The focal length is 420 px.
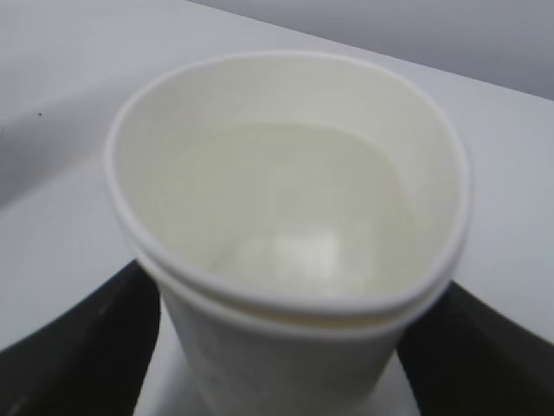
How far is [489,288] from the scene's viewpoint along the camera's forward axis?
0.160m

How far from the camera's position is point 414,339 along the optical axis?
10.3 cm

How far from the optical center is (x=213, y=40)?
13.90 inches

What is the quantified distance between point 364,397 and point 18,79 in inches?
11.51

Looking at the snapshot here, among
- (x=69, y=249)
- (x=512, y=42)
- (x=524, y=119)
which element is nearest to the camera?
(x=69, y=249)

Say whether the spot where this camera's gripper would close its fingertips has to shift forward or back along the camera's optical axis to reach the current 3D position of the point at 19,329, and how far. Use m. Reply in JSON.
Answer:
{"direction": "forward", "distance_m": 0.023}

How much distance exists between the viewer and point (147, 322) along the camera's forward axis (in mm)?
109

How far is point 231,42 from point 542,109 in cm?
23.0

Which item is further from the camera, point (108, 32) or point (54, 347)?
point (108, 32)

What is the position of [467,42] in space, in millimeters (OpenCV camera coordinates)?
(148, -118, 338)

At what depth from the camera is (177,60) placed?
320 mm

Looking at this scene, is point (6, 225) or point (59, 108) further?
point (59, 108)

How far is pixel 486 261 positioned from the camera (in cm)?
17.1

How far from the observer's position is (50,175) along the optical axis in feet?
0.688

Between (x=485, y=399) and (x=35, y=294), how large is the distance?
0.149 m

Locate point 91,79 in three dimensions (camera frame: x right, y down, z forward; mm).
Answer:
(-128, -77, 292)

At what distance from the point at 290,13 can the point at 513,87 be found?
0.205 meters

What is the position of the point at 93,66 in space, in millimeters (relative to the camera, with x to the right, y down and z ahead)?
(-133, -90, 307)

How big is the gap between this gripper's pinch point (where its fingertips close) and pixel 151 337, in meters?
0.036

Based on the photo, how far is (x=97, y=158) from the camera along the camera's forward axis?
22.2cm

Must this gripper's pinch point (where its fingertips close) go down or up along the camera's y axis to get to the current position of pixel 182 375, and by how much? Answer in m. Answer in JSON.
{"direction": "down", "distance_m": 0.031}

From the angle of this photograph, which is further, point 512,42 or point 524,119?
point 512,42

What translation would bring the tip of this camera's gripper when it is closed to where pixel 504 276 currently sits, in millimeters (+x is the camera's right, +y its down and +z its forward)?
(88, 7, 43)

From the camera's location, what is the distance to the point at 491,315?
0.085 meters

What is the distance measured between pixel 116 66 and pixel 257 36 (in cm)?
11.9

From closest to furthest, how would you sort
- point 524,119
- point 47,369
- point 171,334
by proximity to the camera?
point 47,369 < point 171,334 < point 524,119

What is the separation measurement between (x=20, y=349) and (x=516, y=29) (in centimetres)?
35.8
